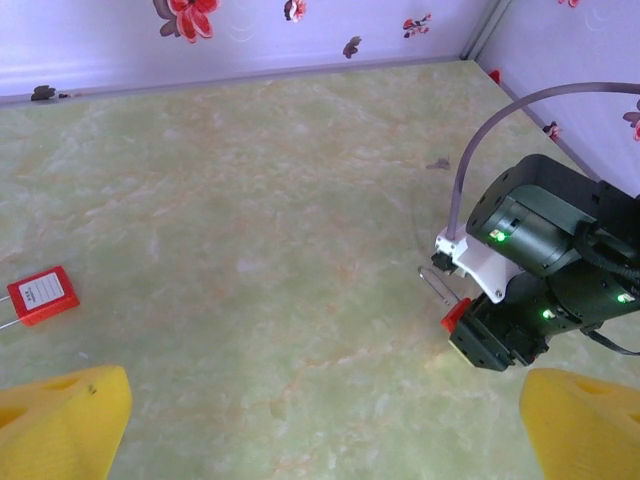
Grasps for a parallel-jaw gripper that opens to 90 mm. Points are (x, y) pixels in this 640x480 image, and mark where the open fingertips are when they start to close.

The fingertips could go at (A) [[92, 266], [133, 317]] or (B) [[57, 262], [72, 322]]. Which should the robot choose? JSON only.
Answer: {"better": "B", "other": "misses"}

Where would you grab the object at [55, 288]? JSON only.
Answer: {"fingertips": [[5, 315], [85, 282]]}

